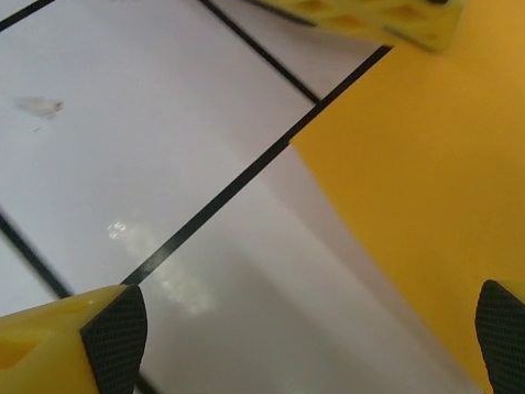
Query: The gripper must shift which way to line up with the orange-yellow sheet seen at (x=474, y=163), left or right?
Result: Right.
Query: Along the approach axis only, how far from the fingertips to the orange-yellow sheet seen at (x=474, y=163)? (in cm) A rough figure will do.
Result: 7 centimeters.
